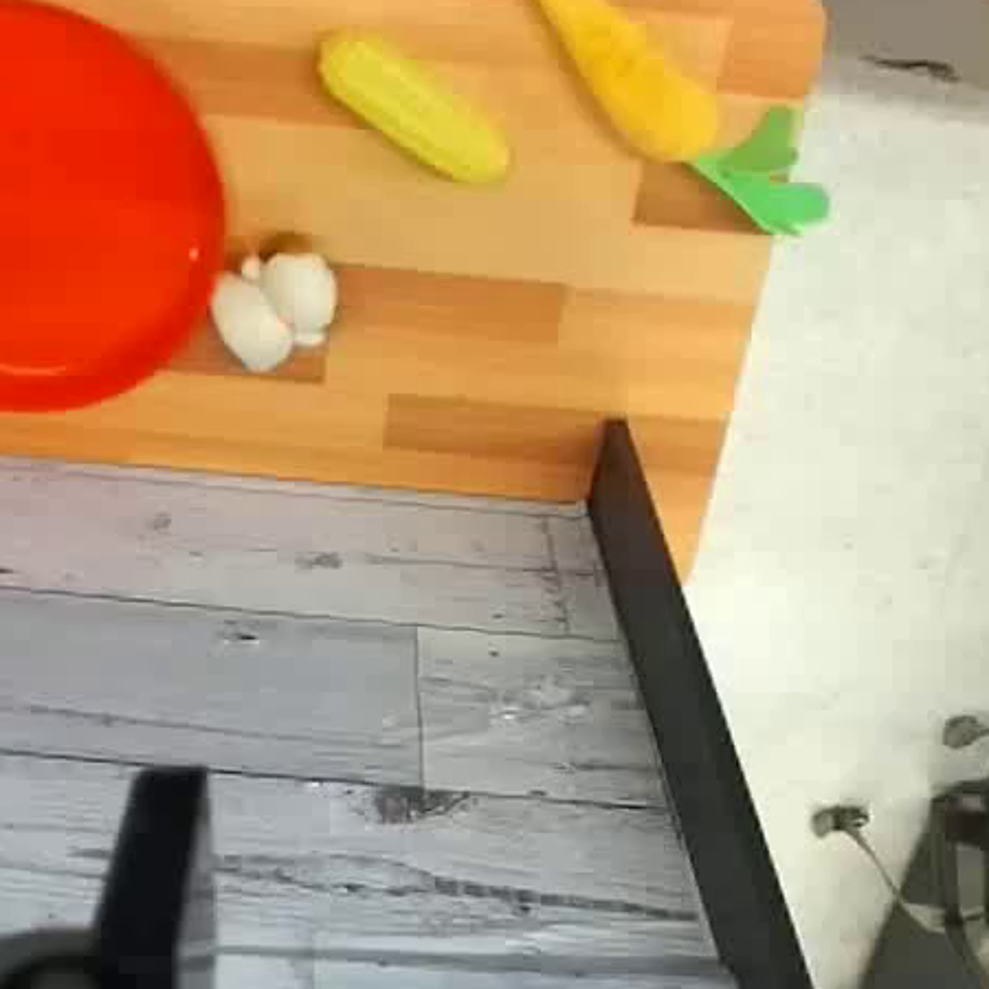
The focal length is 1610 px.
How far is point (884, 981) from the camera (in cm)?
164.2
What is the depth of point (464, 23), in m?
0.671
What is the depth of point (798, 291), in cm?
127.0
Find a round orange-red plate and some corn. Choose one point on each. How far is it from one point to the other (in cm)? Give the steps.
Round orange-red plate: pixel (5, 163), depth ≈ 69.9 cm
Corn: pixel (376, 82), depth ≈ 65.8 cm
Difference across the image ≈ 16.2 cm
Depth difference = 69.9 - 65.8 = 4.1 cm
Straight-line distance = sqrt(difference across the image^2 + depth difference^2) = sqrt(16.2^2 + 4.1^2) = 16.7 cm
